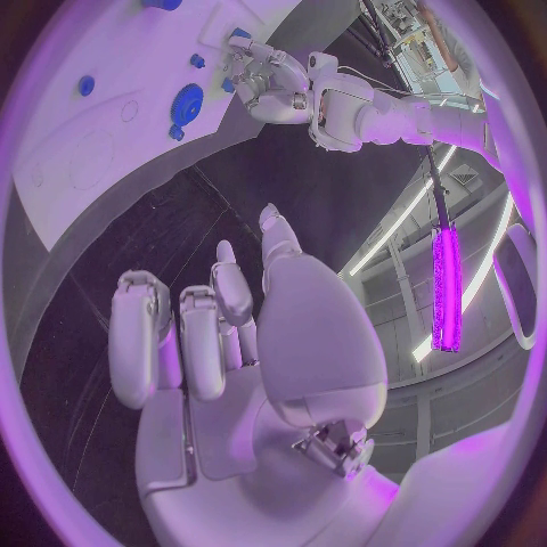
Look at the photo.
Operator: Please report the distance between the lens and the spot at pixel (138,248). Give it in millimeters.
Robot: 542
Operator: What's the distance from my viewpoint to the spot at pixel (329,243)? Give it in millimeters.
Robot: 1214
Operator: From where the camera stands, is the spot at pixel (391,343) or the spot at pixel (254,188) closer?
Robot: spot at pixel (254,188)
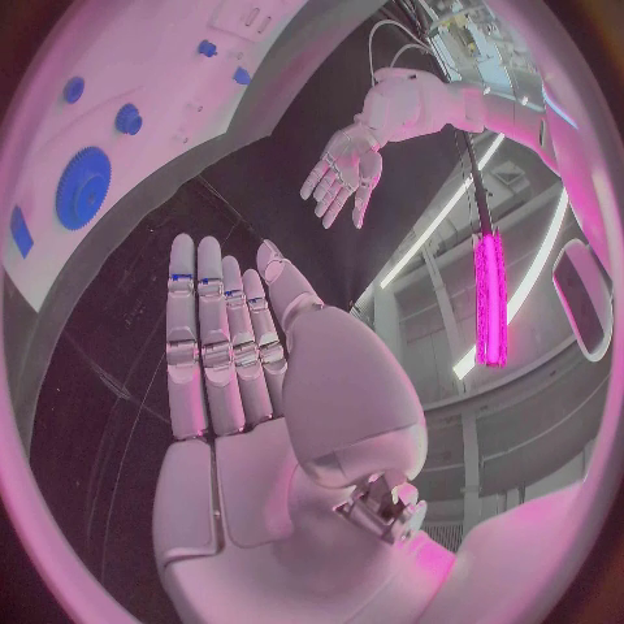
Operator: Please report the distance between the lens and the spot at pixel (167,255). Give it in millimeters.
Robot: 557
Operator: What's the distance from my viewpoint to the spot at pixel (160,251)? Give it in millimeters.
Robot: 531
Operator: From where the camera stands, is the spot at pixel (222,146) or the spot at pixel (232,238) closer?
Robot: spot at pixel (222,146)
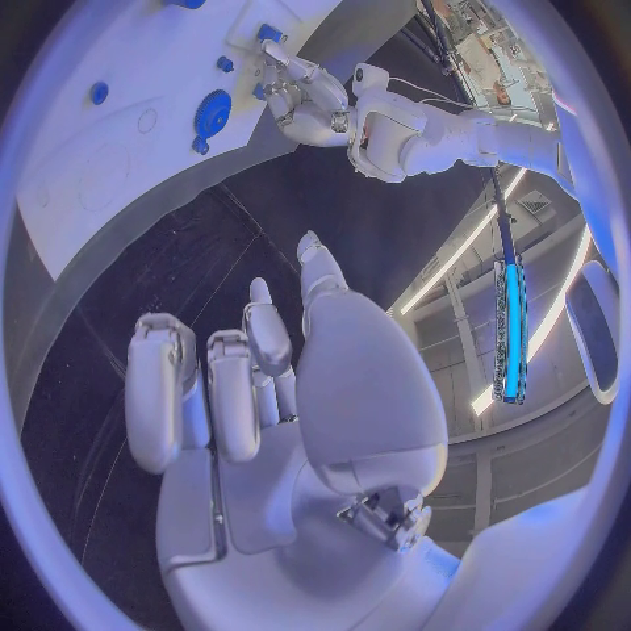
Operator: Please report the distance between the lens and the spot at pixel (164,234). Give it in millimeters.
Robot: 530
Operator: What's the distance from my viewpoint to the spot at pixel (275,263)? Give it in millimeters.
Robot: 897
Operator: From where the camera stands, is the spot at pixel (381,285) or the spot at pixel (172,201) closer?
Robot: spot at pixel (172,201)
